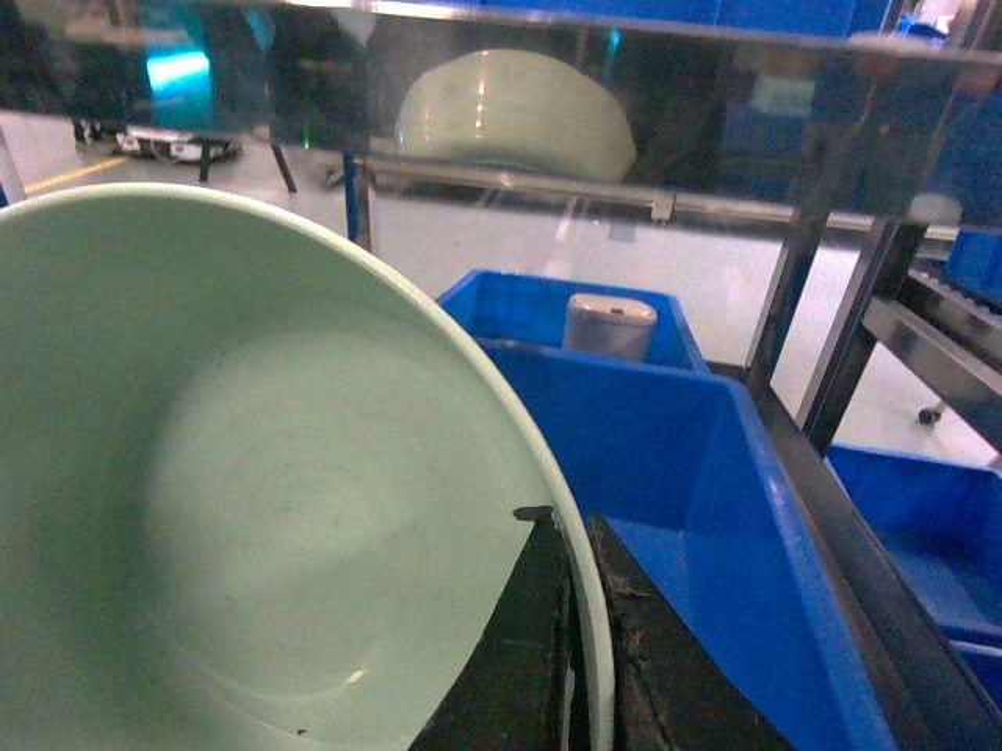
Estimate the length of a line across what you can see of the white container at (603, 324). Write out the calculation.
True size ~ 12.7 cm
Opposite edges: (566, 317), (654, 334)
Apparent size = sqrt((654 - 566)**2 + (334 - 317)**2) = 90 px
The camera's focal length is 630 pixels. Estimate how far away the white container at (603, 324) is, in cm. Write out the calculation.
Distance from the camera = focal length * true size / apparent size = 630 * 12.7 / 90 = 88.9 cm
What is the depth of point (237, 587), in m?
0.126
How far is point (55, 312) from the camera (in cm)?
9.8
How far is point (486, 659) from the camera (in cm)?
6.8
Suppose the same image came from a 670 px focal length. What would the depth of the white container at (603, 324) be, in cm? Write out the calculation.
Distance from the camera = focal length * true size / apparent size = 670 * 12.7 / 90 = 94.5 cm
